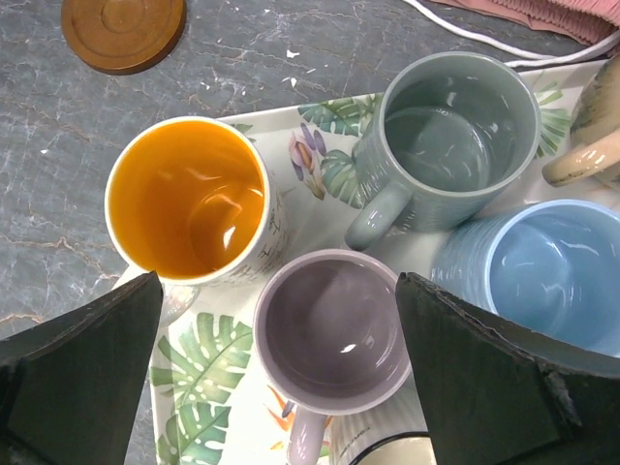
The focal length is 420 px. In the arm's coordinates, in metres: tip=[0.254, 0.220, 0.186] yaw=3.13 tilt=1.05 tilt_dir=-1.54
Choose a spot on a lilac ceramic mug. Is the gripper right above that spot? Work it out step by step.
Lilac ceramic mug: pixel (330, 348)
Going straight down, the gripper lands at: (297, 291)
Offset right in the image: about 0.024 m
Offset up in the image: about -0.042 m
Image right, in the arm's axes = (cos(yaw), sin(yaw)) = (cos(3.13), sin(3.13)) = (-1.000, 0.012)
Image up, in the arm's axes = (-sin(yaw), cos(yaw)) = (-0.012, -1.000)
Move = offset right * image right + offset up * image up = 0.024 * (-1.000, 0.012) + (-0.042) * (-0.012, -1.000) = (-0.023, 0.042) m
Target = tip + move = (0.254, 0.220) + (-0.023, 0.042) = (0.231, 0.262) m
Length of the move = sqrt((-0.023)^2 + 0.042^2) = 0.048 m
Lined up (within 0.02 m)? 0.048 >= 0.02, so no
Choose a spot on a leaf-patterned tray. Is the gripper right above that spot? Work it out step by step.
Leaf-patterned tray: pixel (222, 425)
Going straight down, the gripper lands at: (297, 291)
Offset right in the image: about -0.057 m
Offset up in the image: about -0.100 m
Image right, in the arm's axes = (cos(yaw), sin(yaw)) = (cos(3.13), sin(3.13)) = (-1.000, 0.012)
Image up, in the arm's axes = (-sin(yaw), cos(yaw)) = (-0.012, -1.000)
Move = offset right * image right + offset up * image up = -0.057 * (-1.000, 0.012) + (-0.100) * (-0.012, -1.000) = (0.058, 0.099) m
Target = tip + move = (0.254, 0.220) + (0.058, 0.099) = (0.312, 0.319) m
Length of the move = sqrt(0.058^2 + 0.099^2) = 0.115 m
Lined up (within 0.02 m)? 0.115 >= 0.02, so no
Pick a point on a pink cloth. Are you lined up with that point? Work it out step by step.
Pink cloth: pixel (584, 19)
Going straight down, the gripper lands at: (297, 291)
Offset right in the image: about 0.217 m
Offset up in the image: about 0.201 m
Image right, in the arm's axes = (cos(yaw), sin(yaw)) = (cos(3.13), sin(3.13)) = (-1.000, 0.012)
Image up, in the arm's axes = (-sin(yaw), cos(yaw)) = (-0.012, -1.000)
Move = offset right * image right + offset up * image up = 0.217 * (-1.000, 0.012) + 0.201 * (-0.012, -1.000) = (-0.219, -0.198) m
Target = tip + move = (0.254, 0.220) + (-0.219, -0.198) = (0.035, 0.022) m
Length of the move = sqrt((-0.219)^2 + (-0.198)^2) = 0.295 m
Lined up (within 0.02 m)? 0.295 >= 0.02, so no
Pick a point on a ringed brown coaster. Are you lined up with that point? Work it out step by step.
Ringed brown coaster: pixel (122, 33)
Going straight down, the gripper lands at: (297, 291)
Offset right in the image: about -0.151 m
Offset up in the image: about 0.220 m
Image right, in the arm's axes = (cos(yaw), sin(yaw)) = (cos(3.13), sin(3.13)) = (-1.000, 0.012)
Image up, in the arm's axes = (-sin(yaw), cos(yaw)) = (-0.012, -1.000)
Move = offset right * image right + offset up * image up = -0.151 * (-1.000, 0.012) + 0.220 * (-0.012, -1.000) = (0.148, -0.222) m
Target = tip + move = (0.254, 0.220) + (0.148, -0.222) = (0.402, -0.002) m
Length of the move = sqrt(0.148^2 + (-0.222)^2) = 0.267 m
Lined up (within 0.02 m)? 0.267 >= 0.02, so no
